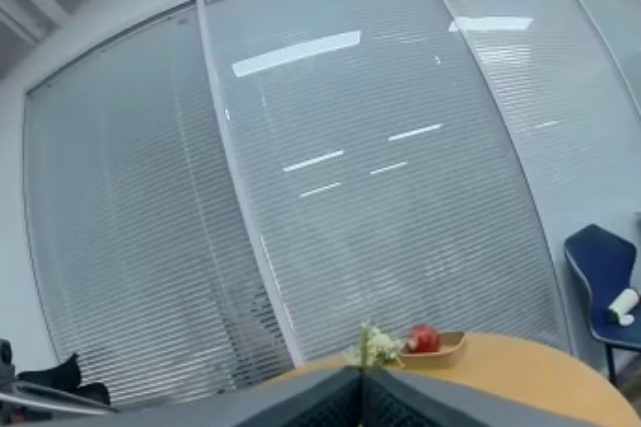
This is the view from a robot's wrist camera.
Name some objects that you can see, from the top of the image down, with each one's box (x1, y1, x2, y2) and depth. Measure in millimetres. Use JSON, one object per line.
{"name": "red apple", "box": [406, 324, 440, 354], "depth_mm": 662}
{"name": "wooden tray", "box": [401, 332, 466, 369], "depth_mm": 673}

